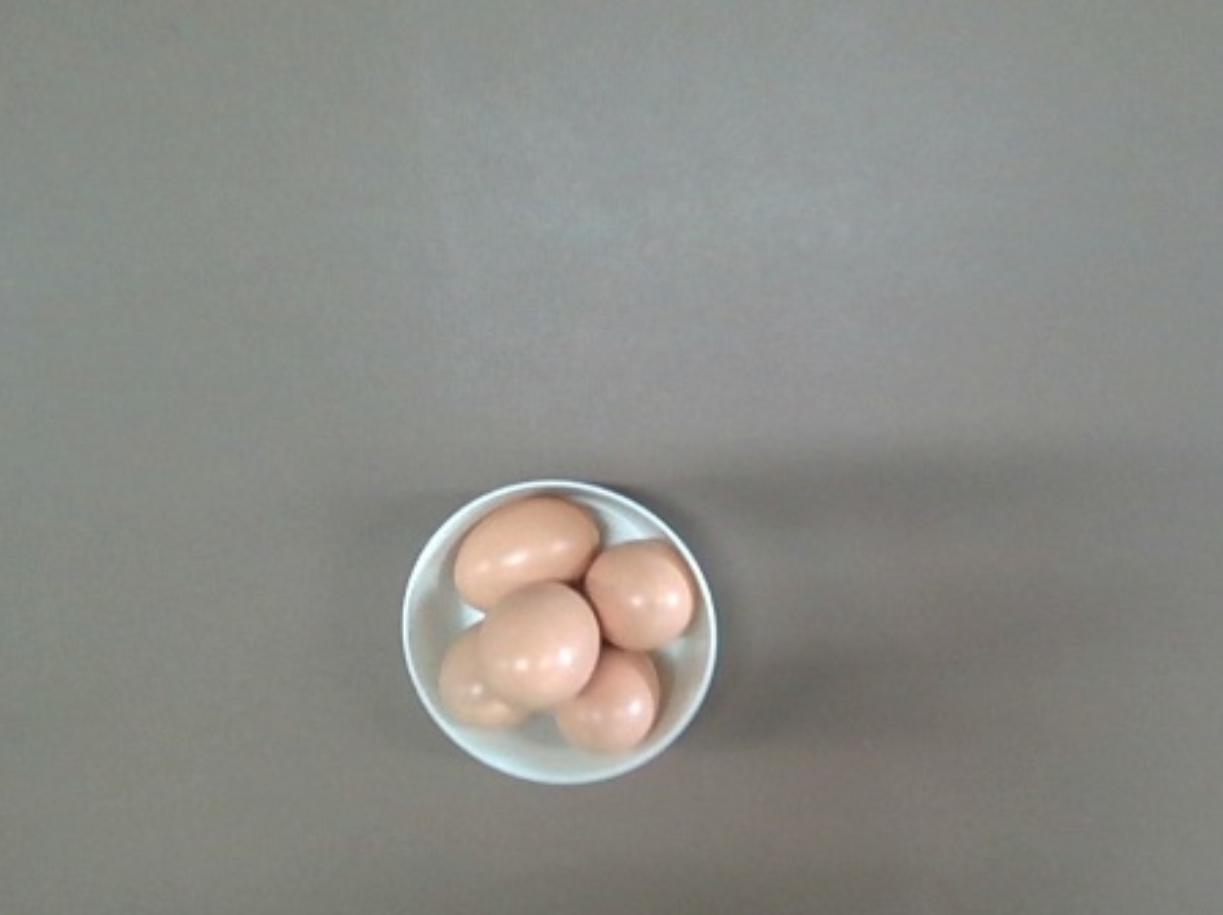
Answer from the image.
For this image, determine the depth of the orange-brown egg at (608, 720).
approximately 15.7 inches
Looking at the bowl, how wide is it?
approximately 4.7 inches
